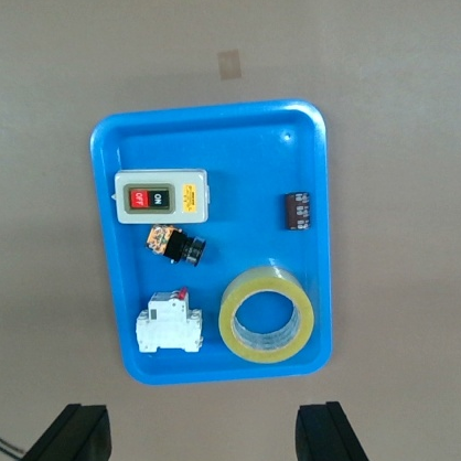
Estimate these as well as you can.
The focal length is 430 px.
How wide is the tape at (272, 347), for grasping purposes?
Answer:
roughly 109 mm
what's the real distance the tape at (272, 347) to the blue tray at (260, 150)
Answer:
roughly 238 mm
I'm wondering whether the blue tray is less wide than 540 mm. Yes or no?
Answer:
yes
